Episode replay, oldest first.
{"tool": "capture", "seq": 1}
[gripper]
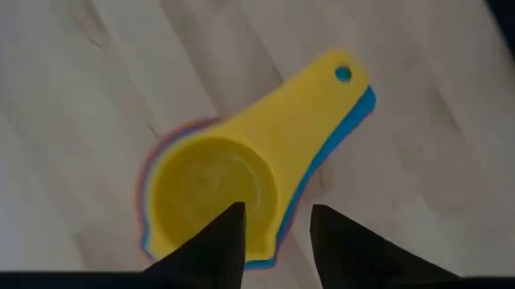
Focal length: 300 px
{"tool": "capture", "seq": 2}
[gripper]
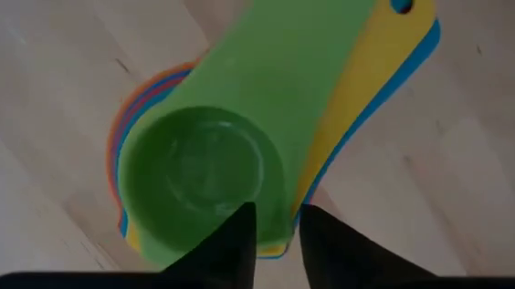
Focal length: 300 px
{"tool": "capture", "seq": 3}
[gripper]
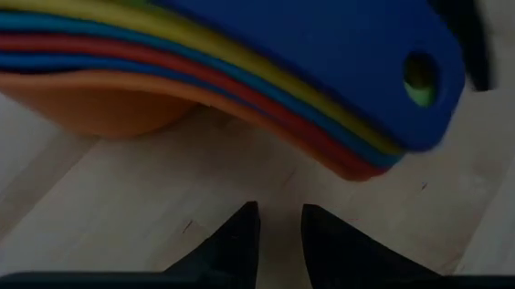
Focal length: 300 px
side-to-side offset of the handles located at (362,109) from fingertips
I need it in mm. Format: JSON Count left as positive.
{"left_mm": -10}
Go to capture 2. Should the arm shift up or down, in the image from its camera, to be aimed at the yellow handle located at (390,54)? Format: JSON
{"estimate": "up"}
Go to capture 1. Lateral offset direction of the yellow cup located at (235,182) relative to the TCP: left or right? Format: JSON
{"estimate": "left"}
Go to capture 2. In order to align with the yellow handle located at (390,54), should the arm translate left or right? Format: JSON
{"estimate": "right"}
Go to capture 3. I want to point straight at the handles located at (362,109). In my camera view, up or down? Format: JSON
{"estimate": "up"}
